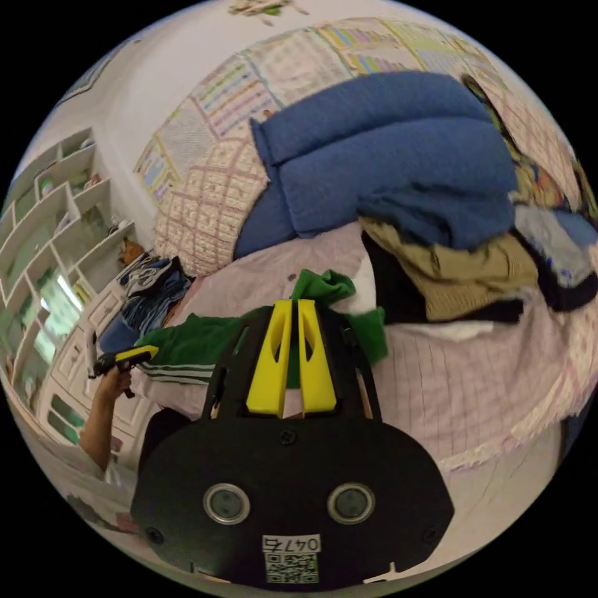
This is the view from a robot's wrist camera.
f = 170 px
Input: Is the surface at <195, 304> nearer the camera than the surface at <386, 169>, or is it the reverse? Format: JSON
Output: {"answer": "surface at <386, 169>"}
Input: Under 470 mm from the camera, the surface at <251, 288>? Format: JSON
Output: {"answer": false}
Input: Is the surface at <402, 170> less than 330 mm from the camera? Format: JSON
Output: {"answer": false}
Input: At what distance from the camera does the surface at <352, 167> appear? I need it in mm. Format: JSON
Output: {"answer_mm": 580}
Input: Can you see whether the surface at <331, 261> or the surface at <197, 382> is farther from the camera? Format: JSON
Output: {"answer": "surface at <331, 261>"}
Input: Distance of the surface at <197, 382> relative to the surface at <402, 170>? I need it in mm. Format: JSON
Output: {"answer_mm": 1045}
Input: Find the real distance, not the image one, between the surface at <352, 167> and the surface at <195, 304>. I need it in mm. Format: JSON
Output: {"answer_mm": 1067}
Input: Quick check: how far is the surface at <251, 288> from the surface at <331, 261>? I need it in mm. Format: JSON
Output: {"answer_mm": 351}
